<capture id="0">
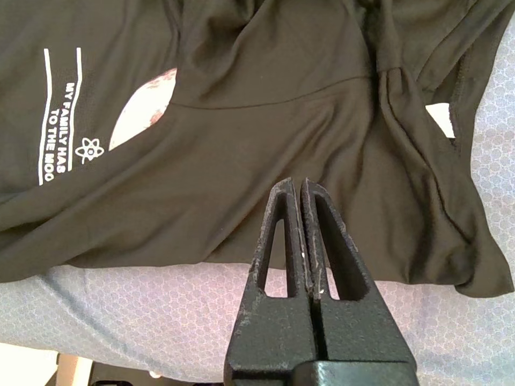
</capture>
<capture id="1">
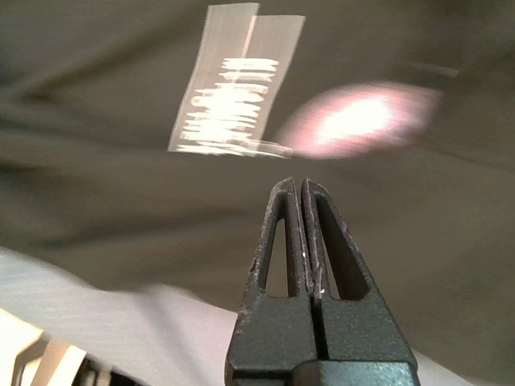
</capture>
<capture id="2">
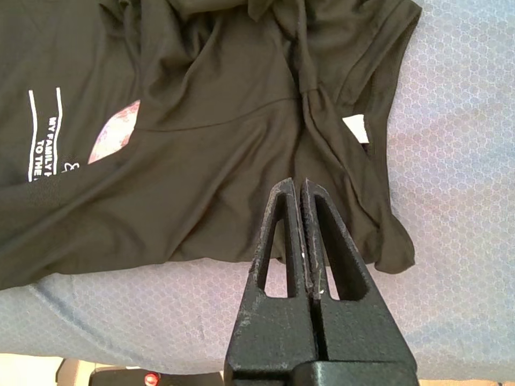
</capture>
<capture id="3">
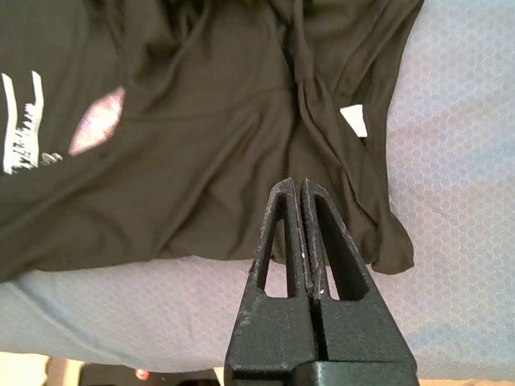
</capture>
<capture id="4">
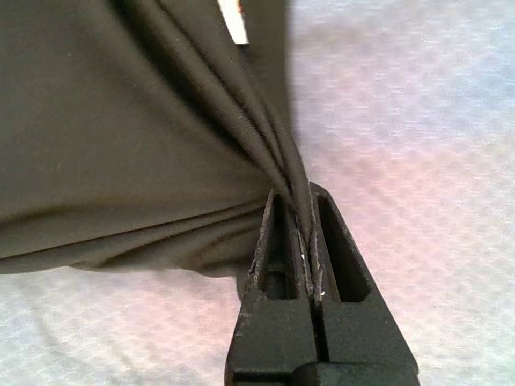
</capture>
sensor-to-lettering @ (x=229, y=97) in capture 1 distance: 19.5 centimeters
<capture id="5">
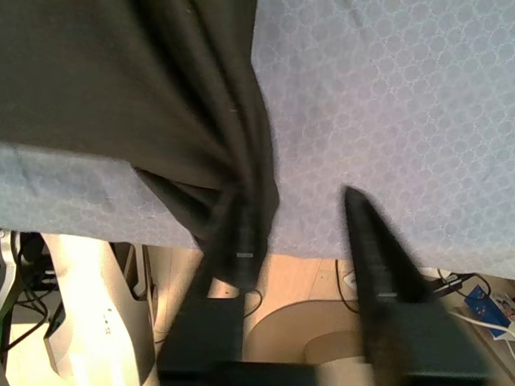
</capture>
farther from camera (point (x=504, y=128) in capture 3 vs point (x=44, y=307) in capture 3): point (x=44, y=307) in capture 3
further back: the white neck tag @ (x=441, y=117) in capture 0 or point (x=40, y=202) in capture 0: point (x=40, y=202) in capture 0
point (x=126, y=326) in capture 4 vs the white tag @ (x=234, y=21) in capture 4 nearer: the white tag @ (x=234, y=21) in capture 4
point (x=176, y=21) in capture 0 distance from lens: 25.2 centimeters
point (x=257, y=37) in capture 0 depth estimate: 23.8 centimeters
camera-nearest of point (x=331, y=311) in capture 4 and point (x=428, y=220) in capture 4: point (x=331, y=311) in capture 4
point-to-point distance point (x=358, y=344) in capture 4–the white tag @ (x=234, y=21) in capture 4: 10.6 centimeters
